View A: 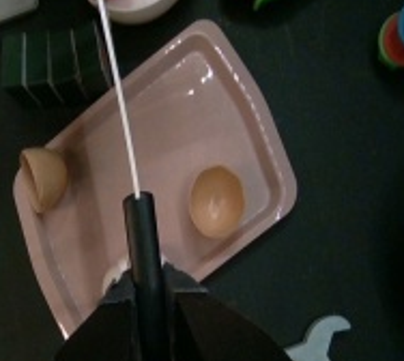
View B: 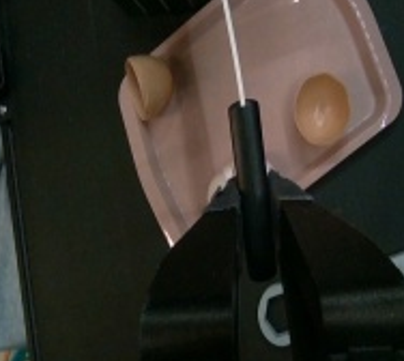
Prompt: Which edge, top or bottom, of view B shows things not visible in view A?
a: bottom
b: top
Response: a: bottom

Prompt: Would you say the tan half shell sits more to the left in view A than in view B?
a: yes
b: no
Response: a: yes

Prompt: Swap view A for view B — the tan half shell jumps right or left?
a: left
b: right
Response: b: right

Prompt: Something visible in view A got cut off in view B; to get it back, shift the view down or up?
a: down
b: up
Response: b: up

